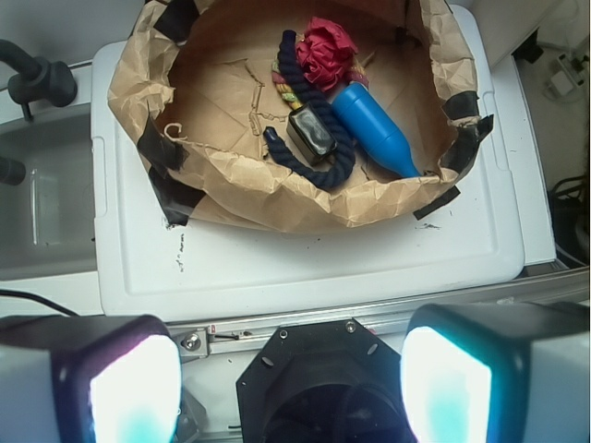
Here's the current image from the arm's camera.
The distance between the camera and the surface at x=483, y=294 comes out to 307 mm.
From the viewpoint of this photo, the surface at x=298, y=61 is 296 mm away.
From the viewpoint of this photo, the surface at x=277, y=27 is 312 mm away.
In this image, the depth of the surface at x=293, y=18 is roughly 310 mm.
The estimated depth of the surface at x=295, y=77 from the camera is 294 mm.
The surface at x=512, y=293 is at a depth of 307 mm.
